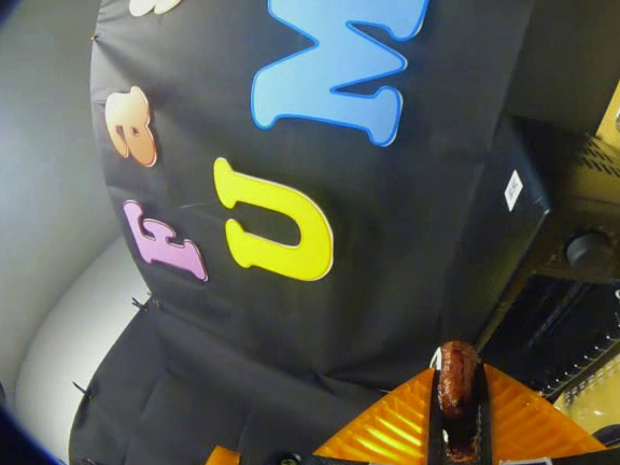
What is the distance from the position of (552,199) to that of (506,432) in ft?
0.65

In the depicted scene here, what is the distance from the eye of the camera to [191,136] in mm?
745

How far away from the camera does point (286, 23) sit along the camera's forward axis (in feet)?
1.67

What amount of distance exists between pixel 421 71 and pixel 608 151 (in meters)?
0.32

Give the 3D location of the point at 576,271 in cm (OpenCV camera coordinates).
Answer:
(21.2, 4.0, 21.5)

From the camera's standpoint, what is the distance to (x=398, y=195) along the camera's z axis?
0.62 meters

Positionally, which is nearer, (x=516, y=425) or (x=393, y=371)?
(x=516, y=425)

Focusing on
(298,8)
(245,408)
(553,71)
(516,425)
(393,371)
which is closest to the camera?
(516,425)

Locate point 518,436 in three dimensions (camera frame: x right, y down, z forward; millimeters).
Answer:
(50, 67, 67)

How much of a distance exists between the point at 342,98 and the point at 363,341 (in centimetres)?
70.2

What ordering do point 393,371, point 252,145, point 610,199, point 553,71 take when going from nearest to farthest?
point 610,199
point 553,71
point 252,145
point 393,371

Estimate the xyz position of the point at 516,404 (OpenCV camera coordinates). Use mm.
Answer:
(60, 66, 84)

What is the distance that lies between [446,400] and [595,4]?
1.878 feet

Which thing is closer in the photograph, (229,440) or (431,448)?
(431,448)

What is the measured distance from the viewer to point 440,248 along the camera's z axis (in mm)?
653

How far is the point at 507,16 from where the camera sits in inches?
13.55

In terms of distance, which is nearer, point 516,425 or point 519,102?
point 516,425

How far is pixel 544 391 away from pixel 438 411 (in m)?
0.43

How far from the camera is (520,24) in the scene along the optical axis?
1.121ft

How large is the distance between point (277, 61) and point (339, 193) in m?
0.31

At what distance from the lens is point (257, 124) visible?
65.5cm

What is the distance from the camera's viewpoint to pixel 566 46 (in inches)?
12.79

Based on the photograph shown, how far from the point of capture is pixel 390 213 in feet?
2.16
